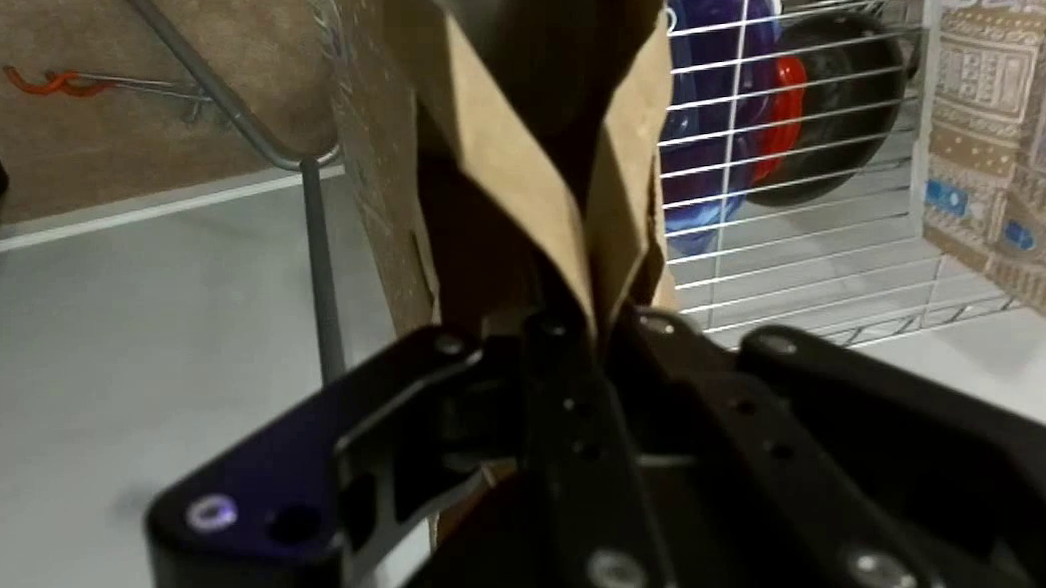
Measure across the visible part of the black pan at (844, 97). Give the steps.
True span ≈ 22.9 cm
Edges: (819, 195), (852, 10)
Apparent span = √((852 − 819)² + (195 − 10)²) = 188 px
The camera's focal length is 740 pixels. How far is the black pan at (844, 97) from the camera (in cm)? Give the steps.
Distance = focal length × true span / apparent span = 740 × 22.9 / 188 = 90.1 cm
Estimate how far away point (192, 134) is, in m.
1.53
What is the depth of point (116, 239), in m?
1.48
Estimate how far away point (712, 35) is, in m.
0.74
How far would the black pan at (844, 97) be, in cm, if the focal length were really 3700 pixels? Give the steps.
Distance = focal length × true span / apparent span = 3700 × 22.9 / 188 = 450.7 cm
